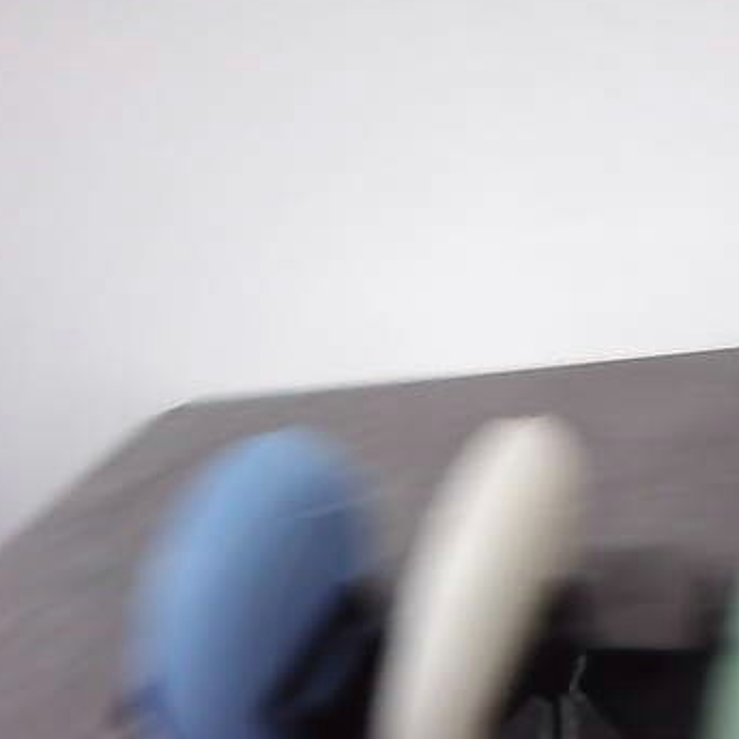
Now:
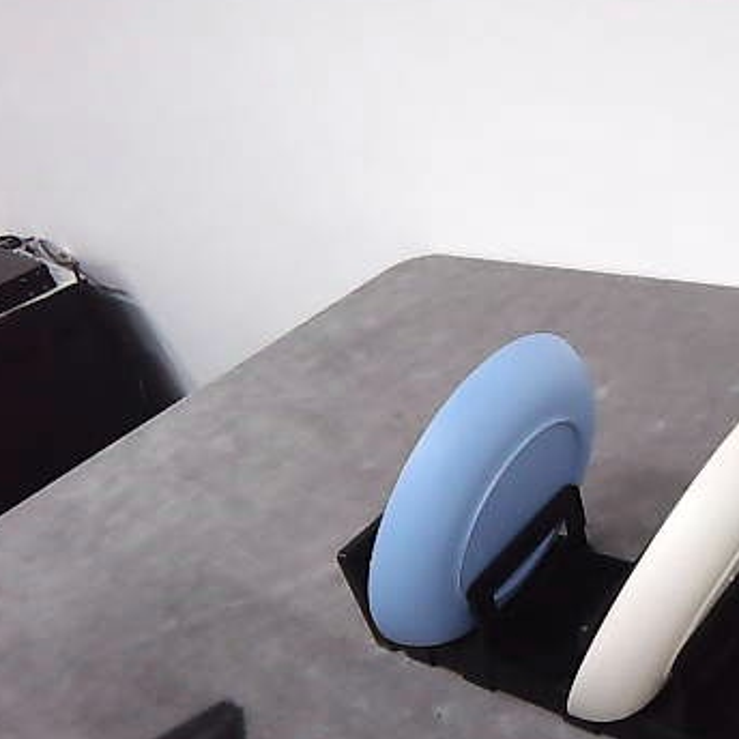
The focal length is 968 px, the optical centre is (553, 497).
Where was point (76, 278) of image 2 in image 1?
out of view
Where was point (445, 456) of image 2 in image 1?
[202, 566]
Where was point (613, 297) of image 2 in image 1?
[373, 397]
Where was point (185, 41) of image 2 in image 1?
out of view
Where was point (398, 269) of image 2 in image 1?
[152, 418]
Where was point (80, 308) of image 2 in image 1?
out of view
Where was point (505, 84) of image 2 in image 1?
[219, 217]
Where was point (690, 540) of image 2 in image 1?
[457, 580]
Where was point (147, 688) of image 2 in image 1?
out of view
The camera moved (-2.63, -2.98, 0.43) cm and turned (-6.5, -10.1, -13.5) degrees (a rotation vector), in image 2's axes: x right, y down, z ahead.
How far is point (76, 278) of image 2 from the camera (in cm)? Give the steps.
Same point in image 1: out of view, so can't triangulate
Estimated depth ≈ 170.7 cm
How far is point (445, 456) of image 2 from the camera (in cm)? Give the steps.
Same point in image 1: (202, 566)
Lens distortion: small
With the camera's turn undone = (202, 566) rotated by (6.5, 10.1, 13.5) degrees = (390, 395)
Parallax in y = 395 − 456 = -61 px
Pixels from centre = 395 − 497 = -102 px
Depth = (focal length × move down − pixels from centre × move ahead) / parallax = (968 × (-2.98) − (-102) × 0.43) / (-61) = (-2884.64 − (-43.86)) / (-61) = -2840.78 / (-61) = 46.6 cm
